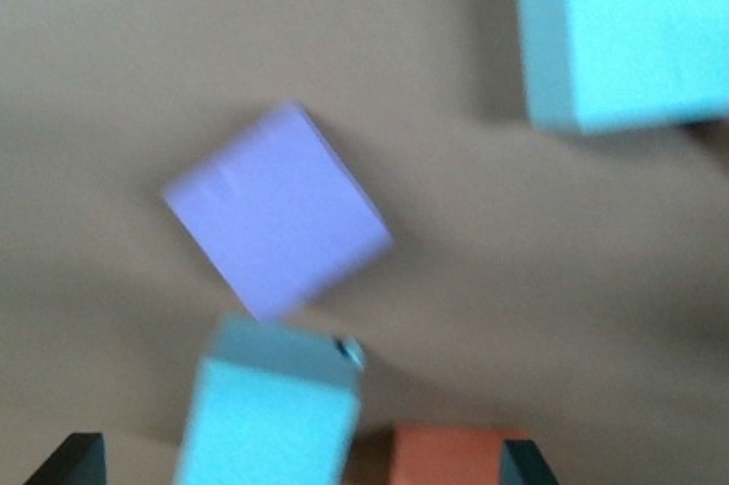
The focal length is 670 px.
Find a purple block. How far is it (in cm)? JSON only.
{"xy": [284, 221], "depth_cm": 24.4}
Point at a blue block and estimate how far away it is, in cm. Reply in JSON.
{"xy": [626, 18], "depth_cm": 23.3}
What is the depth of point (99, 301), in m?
0.31
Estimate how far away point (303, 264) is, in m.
0.25
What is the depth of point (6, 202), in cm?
29.9
